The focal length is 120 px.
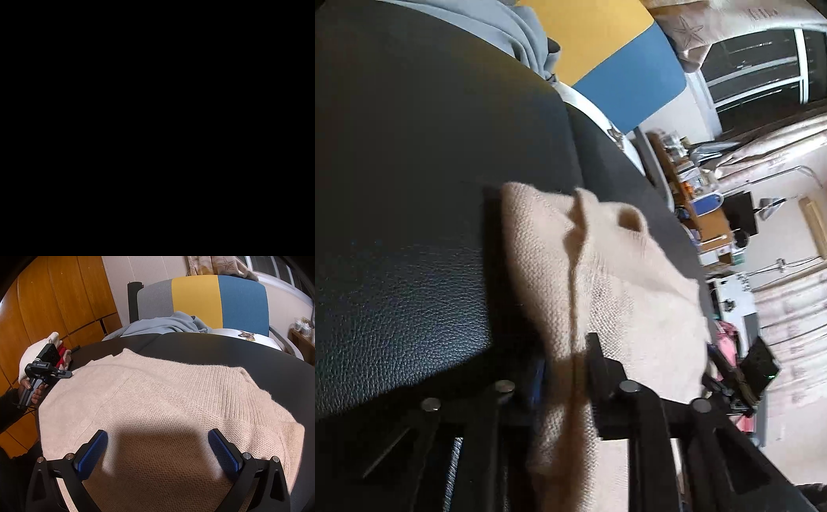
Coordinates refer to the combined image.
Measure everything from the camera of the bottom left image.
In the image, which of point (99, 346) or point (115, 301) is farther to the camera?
point (115, 301)

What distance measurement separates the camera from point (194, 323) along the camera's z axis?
0.684 meters

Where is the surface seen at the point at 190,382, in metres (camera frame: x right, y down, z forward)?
(0.044, -0.016, 0.160)

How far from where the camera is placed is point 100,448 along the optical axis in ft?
0.284

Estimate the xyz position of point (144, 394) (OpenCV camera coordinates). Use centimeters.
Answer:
(-1.5, 0.1, 14.3)

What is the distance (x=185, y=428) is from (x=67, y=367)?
0.549 m

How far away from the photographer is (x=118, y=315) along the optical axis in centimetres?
132.6

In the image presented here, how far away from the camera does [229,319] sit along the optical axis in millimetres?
611

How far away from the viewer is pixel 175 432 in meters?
0.102

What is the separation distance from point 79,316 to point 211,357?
1344 mm

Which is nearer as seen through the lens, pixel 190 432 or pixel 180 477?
pixel 180 477

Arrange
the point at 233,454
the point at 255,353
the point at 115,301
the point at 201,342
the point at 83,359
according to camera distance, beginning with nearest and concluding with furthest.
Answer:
the point at 233,454, the point at 255,353, the point at 201,342, the point at 83,359, the point at 115,301

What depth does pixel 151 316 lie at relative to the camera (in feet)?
3.055

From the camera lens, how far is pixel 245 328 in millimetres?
580

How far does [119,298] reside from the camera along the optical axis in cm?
114.1

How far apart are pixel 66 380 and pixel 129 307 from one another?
119.1 centimetres

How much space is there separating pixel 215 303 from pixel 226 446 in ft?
3.034
